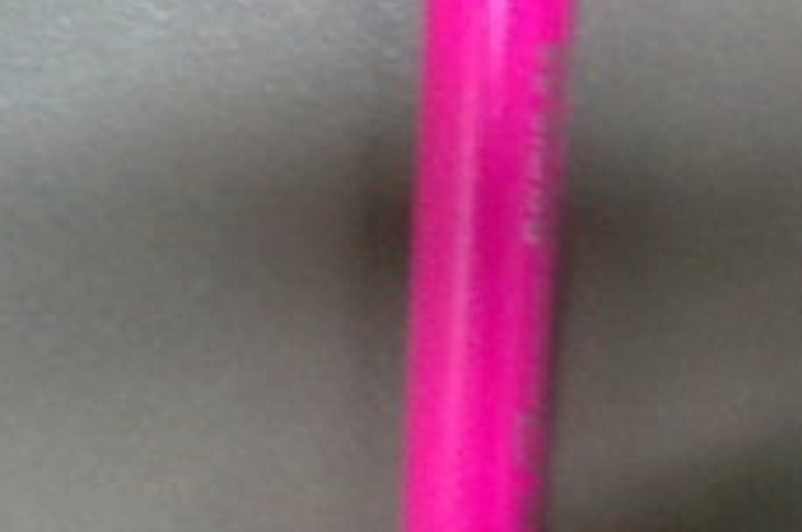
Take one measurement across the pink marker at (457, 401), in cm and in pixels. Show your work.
True size: about 1.4 cm
Opposite edges: (408, 399), (545, 405)
Size in the image = sqrt((545 - 408)^2 + (405 - 399)^2) = 137 px
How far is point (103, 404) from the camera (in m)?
0.145
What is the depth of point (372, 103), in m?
0.141
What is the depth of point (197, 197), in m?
0.142
